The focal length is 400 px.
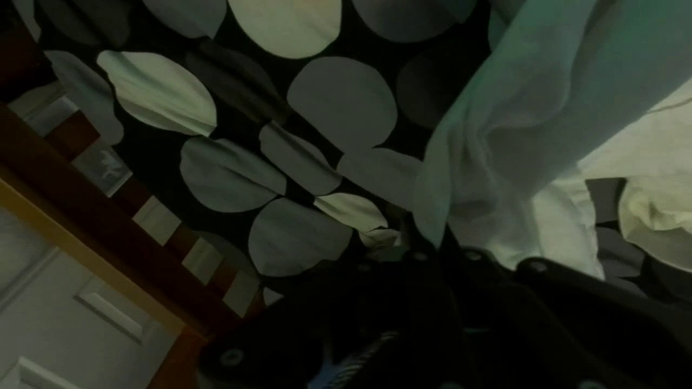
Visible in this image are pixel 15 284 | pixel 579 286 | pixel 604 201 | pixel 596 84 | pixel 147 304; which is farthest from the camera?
pixel 15 284

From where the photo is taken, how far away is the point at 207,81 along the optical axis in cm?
37.0

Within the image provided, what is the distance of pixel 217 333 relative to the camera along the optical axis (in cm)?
62.6

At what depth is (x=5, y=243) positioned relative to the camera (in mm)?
1080

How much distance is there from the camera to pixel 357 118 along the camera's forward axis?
0.355 m

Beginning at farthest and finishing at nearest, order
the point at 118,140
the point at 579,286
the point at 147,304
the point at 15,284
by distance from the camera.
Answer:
the point at 15,284, the point at 147,304, the point at 118,140, the point at 579,286

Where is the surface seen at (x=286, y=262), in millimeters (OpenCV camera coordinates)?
(-75, 80, 475)

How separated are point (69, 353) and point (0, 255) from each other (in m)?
0.323

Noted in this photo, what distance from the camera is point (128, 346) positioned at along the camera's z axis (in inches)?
48.45

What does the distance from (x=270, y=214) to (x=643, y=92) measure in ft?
1.180

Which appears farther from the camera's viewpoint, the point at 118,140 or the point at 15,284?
the point at 15,284

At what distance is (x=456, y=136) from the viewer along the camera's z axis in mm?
143

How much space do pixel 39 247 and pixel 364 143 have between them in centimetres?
118.0

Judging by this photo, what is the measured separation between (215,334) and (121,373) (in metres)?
0.813

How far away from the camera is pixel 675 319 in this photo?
97mm

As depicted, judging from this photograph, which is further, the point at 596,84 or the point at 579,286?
the point at 596,84

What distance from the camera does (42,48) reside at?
40.1 centimetres

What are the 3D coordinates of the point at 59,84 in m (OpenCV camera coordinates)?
(-0.340, -0.131, 0.467)

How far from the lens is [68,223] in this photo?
1.409ft

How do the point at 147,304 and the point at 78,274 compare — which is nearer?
the point at 147,304

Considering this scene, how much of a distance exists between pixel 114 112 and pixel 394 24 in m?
0.305

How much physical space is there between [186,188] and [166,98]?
10.3 centimetres

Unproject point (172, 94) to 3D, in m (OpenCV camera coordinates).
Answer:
(-0.171, -0.098, 0.385)
